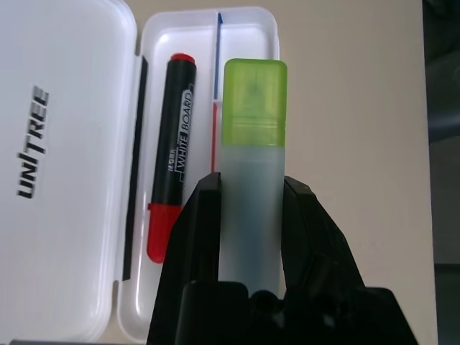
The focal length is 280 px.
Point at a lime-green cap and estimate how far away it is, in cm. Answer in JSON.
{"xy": [254, 83], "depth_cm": 10.6}
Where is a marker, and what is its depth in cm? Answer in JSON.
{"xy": [165, 208], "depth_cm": 15.9}
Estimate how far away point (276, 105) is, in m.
0.106
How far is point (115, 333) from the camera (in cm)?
16.0
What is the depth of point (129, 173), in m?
0.170
